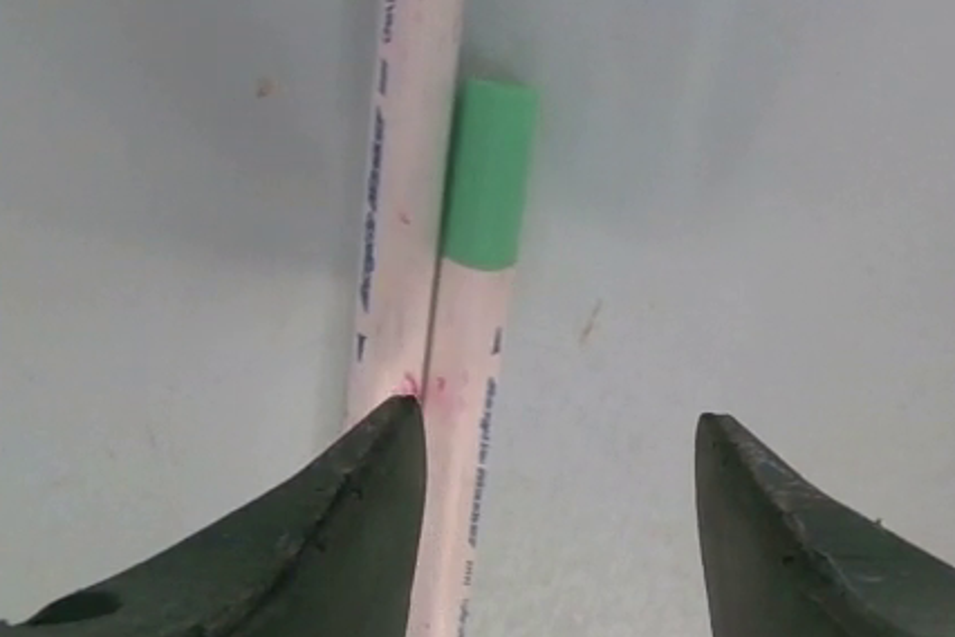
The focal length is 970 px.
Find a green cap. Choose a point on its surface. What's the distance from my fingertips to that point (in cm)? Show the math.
Where the fingertips would meet: pixel (553, 432), depth ≈ 14.9 cm
Green cap: pixel (496, 124), depth ≈ 15.6 cm
Forward = object depth - fingertip depth = 15.6 - 14.9 = 0.7 cm
Right of the fingertips ≈ -0.9 cm
Down from the fingertips ≈ -4.9 cm
Total distance = √(forward² + right² + down²) = √(0.7² + (-0.9)² + (-4.9)²) = 5.0 cm
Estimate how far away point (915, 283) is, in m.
0.185
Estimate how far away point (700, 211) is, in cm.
17.4
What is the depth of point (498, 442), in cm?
18.0
